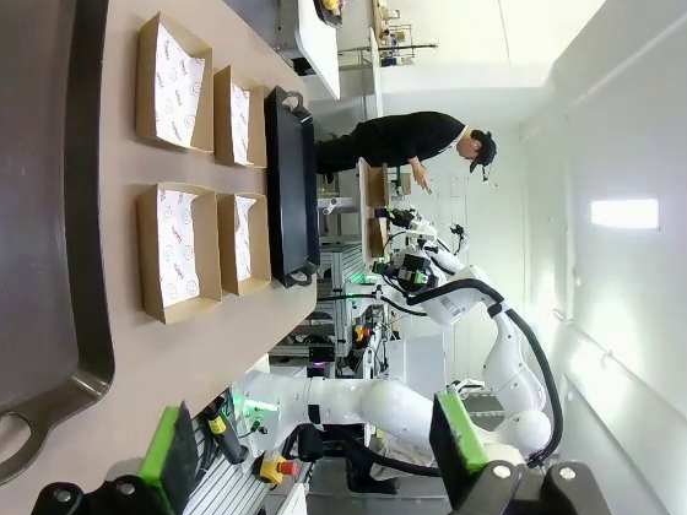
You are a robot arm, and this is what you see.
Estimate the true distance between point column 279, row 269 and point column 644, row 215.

8.7 ft

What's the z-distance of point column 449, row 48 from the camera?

13.2 ft

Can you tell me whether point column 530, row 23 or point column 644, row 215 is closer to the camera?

point column 644, row 215

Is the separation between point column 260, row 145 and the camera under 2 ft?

no

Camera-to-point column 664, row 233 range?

7.2 ft

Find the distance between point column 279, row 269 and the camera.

2.7 ft

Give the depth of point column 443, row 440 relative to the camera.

0.4 ft

